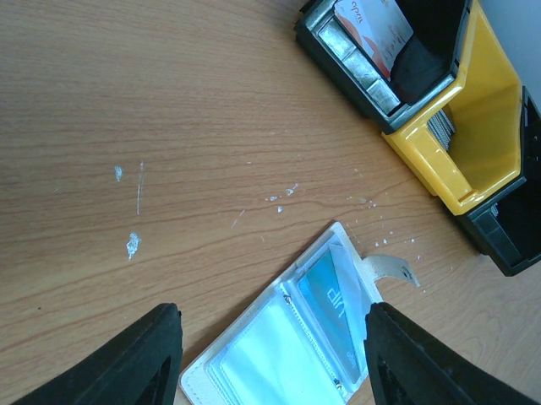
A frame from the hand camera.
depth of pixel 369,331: 9.4 centimeters
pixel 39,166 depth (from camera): 15.3 centimeters
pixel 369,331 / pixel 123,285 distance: 12.3 centimeters
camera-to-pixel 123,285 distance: 16.4 centimeters
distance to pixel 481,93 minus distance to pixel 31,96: 22.8 centimeters
